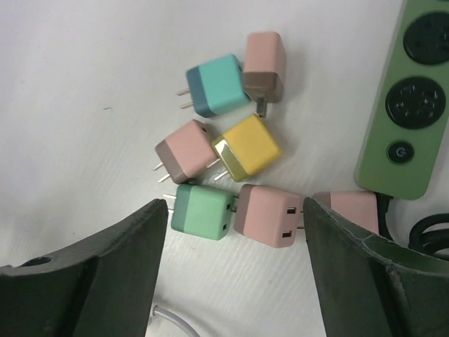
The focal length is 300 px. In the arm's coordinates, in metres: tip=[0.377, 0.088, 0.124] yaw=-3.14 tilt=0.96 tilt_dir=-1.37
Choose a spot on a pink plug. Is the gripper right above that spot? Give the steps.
Pink plug: at (268, 206)
Spot straight below the gripper: (264, 196)
Error right in the picture ≈ 0.003 m
Error up in the picture ≈ -0.007 m
Picture right, in the arm's axes = (cos(yaw), sin(yaw)) = (cos(-3.14), sin(-3.14)) = (-1.000, -0.002)
Picture up, in the arm's axes = (-sin(yaw), cos(yaw)) = (0.002, -1.000)
Move = error right * picture right + error up * picture up = 0.003 * (-1.000, -0.002) + (-0.007) * (0.002, -1.000) = (-0.003, 0.007) m
New position = tip + move = (0.377, 0.088) + (-0.003, 0.007) = (0.374, 0.095) m
Length of the move = sqrt((-0.003)^2 + 0.007^2) = 0.008 m
Lined up (within 0.02 m)? 0.008 < 0.02, so yes
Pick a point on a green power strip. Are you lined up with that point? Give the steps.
Green power strip: at (438, 24)
Spot straight below the gripper: (264, 196)
Error right in the picture ≈ 0.119 m
Error up in the picture ≈ 0.118 m
Picture right, in the arm's axes = (cos(yaw), sin(yaw)) = (cos(-3.14), sin(-3.14)) = (-1.000, -0.002)
Picture up, in the arm's axes = (-sin(yaw), cos(yaw)) = (0.002, -1.000)
Move = error right * picture right + error up * picture up = 0.119 * (-1.000, -0.002) + 0.118 * (0.002, -1.000) = (-0.119, -0.118) m
New position = tip + move = (0.377, 0.088) + (-0.119, -0.118) = (0.258, -0.030) m
Length of the move = sqrt((-0.119)^2 + (-0.118)^2) = 0.168 m
Lined up (within 0.02 m)? 0.168 >= 0.02, so no
